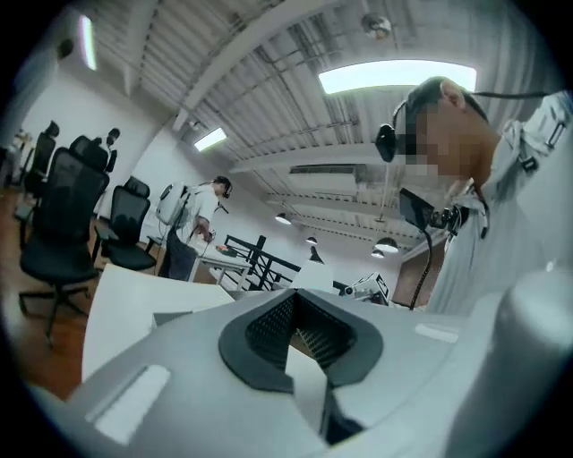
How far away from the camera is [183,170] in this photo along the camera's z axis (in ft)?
8.74

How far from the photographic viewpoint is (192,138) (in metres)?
2.55

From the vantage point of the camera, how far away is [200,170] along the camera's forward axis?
9.681 feet

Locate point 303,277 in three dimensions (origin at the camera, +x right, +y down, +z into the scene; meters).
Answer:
(0.068, 0.260, 0.661)

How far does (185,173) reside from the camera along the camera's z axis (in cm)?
272.6

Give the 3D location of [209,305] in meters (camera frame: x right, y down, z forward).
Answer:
(-0.353, 0.350, 0.501)

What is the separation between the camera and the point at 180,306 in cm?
38.4

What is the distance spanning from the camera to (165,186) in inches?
95.52

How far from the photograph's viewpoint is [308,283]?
0.64 m

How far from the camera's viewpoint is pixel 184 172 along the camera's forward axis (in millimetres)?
2703

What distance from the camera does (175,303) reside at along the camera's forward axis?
1.243ft
